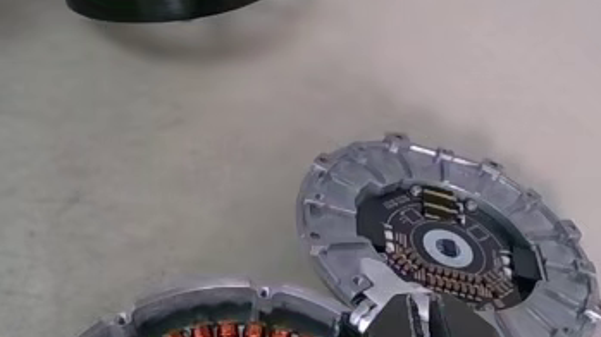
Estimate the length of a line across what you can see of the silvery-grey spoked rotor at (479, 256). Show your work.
True span ≈ 8.6 cm
Edges: (299, 208), (596, 288)
Span in pixels = √((596 − 299)² + (288 − 208)²) = 308 px
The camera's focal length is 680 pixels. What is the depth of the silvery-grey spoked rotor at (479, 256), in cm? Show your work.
Depth = focal length × true span / span in pixels = 680 × 8.6 / 308 = 19.0 cm
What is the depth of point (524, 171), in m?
0.231
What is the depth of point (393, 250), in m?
0.183
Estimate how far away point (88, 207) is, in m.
0.199
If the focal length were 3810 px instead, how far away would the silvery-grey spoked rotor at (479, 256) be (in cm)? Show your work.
Depth = focal length × true span / span in pixels = 3810 × 8.6 / 308 = 106.4 cm
